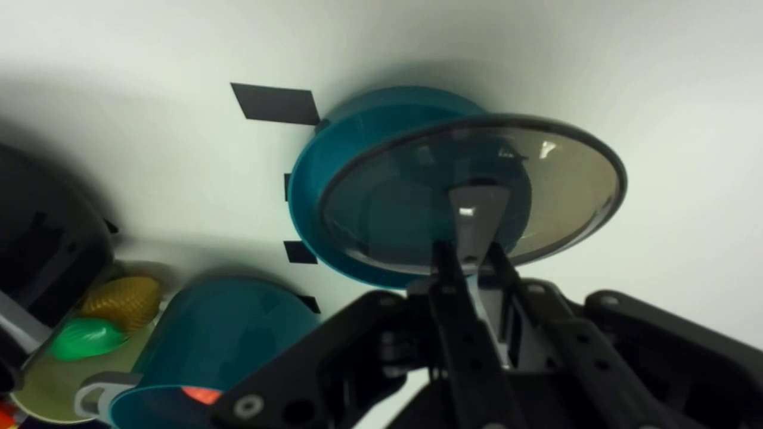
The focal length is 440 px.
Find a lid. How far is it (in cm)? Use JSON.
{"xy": [520, 167], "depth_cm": 14.3}
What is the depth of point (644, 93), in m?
0.193
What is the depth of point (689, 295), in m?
0.279
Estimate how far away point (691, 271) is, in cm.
26.4
